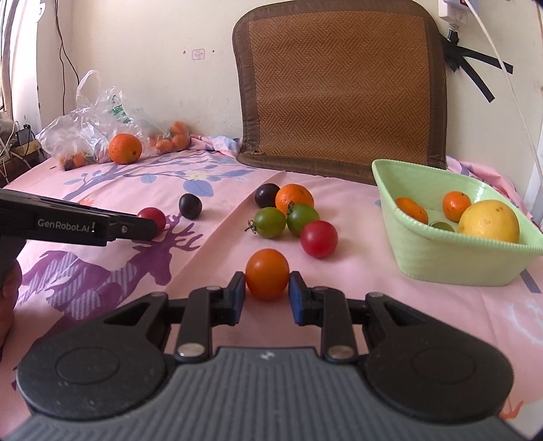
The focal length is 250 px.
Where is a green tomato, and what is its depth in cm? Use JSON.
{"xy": [300, 215], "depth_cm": 21.4}
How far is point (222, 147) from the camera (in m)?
0.491
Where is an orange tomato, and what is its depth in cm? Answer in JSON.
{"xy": [457, 203], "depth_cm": 23.0}
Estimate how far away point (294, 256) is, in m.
0.199
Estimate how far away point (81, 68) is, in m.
0.565
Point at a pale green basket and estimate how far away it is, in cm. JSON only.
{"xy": [427, 253], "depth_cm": 14.8}
